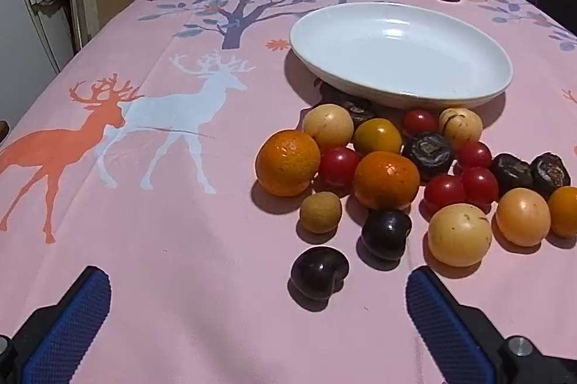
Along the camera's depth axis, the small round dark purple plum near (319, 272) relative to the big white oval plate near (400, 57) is closer.
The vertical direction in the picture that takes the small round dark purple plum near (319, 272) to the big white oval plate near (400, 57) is up.
